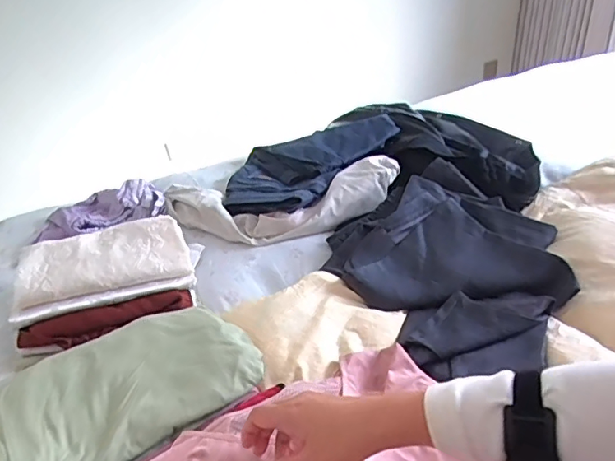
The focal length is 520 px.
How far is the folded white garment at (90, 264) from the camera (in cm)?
80.9
